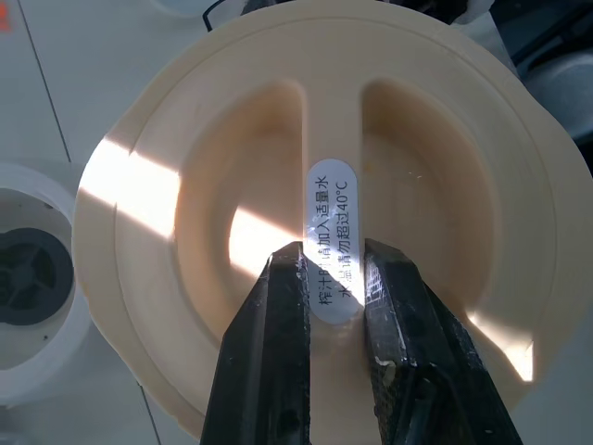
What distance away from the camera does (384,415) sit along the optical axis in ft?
0.220

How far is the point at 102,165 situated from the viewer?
0.356 feet

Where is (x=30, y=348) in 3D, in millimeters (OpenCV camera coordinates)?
(-118, 56, 160)

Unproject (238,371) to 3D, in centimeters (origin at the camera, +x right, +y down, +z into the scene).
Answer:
(-0.9, 2.5, 6.1)

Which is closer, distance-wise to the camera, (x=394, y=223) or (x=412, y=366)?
(x=412, y=366)

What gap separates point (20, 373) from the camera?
156mm

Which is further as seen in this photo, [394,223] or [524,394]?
[394,223]

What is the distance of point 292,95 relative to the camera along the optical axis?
10.8cm

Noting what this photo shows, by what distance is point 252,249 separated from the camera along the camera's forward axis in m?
0.118

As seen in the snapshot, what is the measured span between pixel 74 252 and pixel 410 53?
4.52 inches

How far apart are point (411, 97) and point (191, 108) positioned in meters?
0.065

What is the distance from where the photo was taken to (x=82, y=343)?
156 mm

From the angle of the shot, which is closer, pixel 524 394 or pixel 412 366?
pixel 412 366

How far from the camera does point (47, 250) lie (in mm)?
174

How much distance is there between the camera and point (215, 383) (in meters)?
0.060

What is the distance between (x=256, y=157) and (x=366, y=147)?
3.6 centimetres

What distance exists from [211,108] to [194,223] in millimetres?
35
